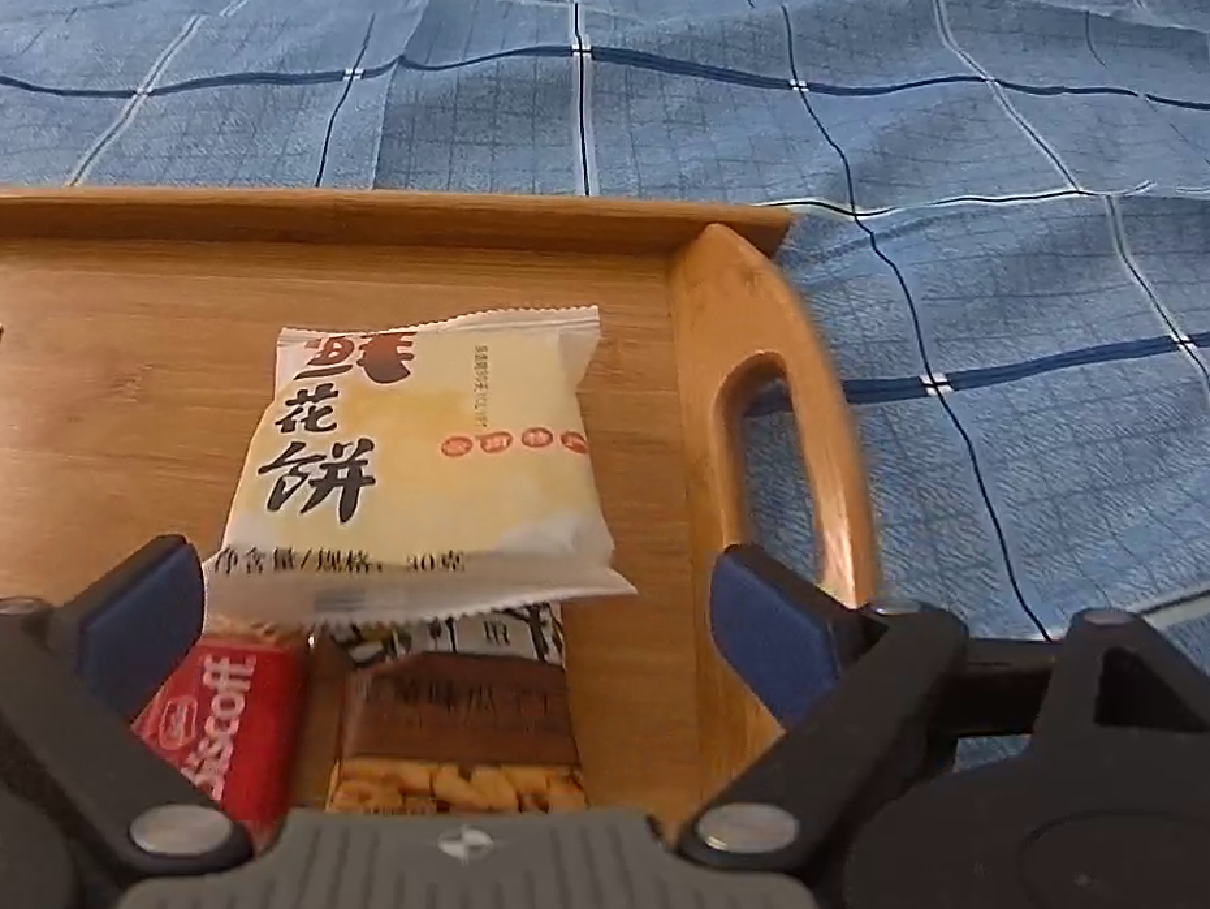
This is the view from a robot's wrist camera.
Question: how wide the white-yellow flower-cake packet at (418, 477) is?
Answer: 7.9 centimeters.

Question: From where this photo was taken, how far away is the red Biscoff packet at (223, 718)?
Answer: 18.6 centimeters.

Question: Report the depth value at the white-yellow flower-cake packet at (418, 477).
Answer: 21.1 centimeters.

